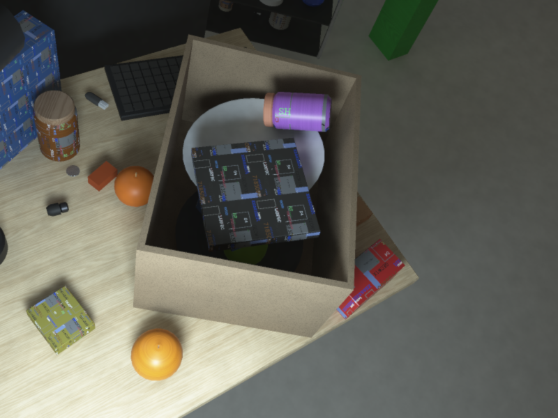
Give the depth of the jar at (56, 125) relative to the camera. Answer in cm.

about 99.9 cm

nearer the camera? point (352, 376) or the coin at (72, 171)

the coin at (72, 171)

For this image, determine the depth of the box at (370, 276). Answer in cm.

about 103.5 cm

So is point (146, 35) further from the camera than 200 cm, would you say?

no

Point (176, 177) — depth, in cm?

about 112.2 cm

From this vantage point, how far off is point (261, 16), in cm?

about 263.4 cm

How far does point (56, 263) lie from the point of view of this shot, in cm?

about 99.7 cm

what depth is point (491, 171) at
Answer in cm.

about 250.7 cm

